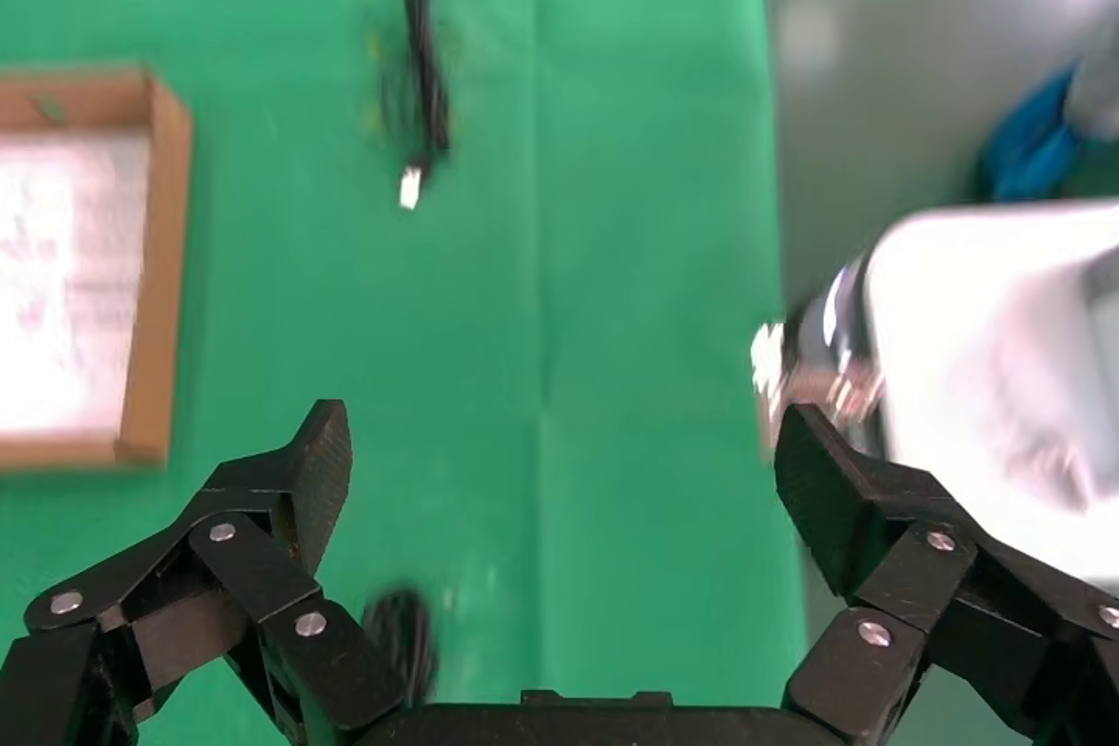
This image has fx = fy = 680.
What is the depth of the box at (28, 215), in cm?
39.8
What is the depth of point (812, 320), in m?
0.40
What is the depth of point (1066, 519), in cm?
36.9
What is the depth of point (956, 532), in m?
0.11
